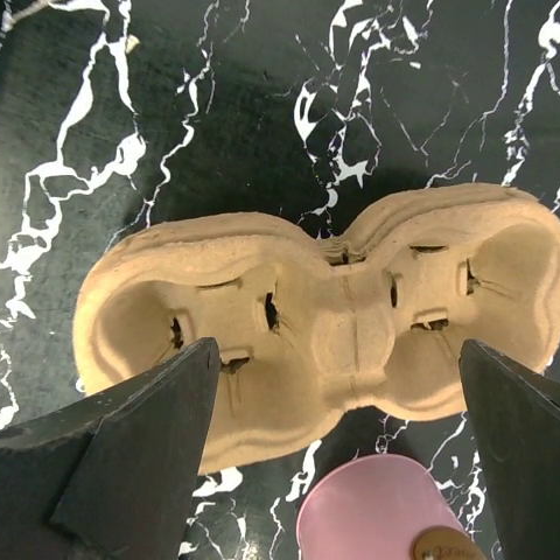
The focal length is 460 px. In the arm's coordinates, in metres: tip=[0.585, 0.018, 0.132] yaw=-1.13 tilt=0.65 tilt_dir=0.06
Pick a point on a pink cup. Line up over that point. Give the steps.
Pink cup: pixel (370, 508)
Going straight down, the gripper lands at: (307, 300)
Gap right in the picture ≈ 0.041 m
Gap up in the picture ≈ -0.142 m
Picture right, in the arm's axes = (cos(yaw), sin(yaw)) = (cos(-1.13), sin(-1.13)) = (0.427, -0.904)
Picture up, in the arm's axes = (-sin(yaw), cos(yaw)) = (0.904, 0.427)
Move = gap right × picture right + gap up × picture up = 0.041 × (0.427, -0.904) + (-0.142) × (0.904, 0.427) = (-0.111, -0.098) m
Goal = tip + move = (0.585, 0.018) + (-0.111, -0.098) = (0.474, -0.080) m
Length of the move = √((-0.111)² + (-0.098)²) = 0.148 m
Lined up before moving (within 0.02 m)? 0.148 ≥ 0.02, so no
